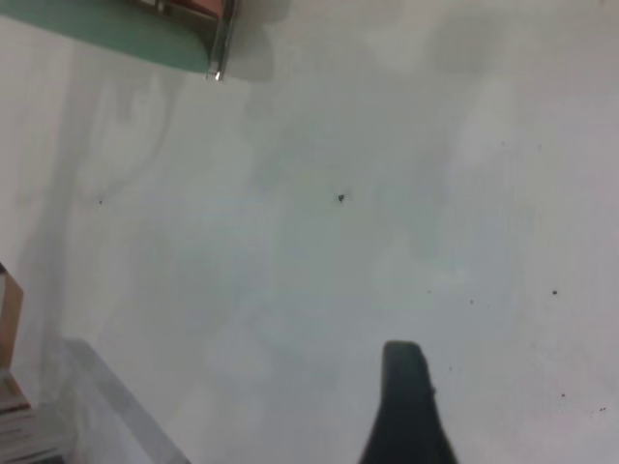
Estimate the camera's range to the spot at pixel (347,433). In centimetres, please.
The spot at pixel (347,433) lies at roughly 34.1 centimetres from the camera.
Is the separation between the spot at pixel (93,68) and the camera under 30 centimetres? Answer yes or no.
no
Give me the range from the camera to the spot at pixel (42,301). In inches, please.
From the lens, the spot at pixel (42,301) is about 25.1 inches away.
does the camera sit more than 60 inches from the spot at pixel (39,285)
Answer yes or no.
no
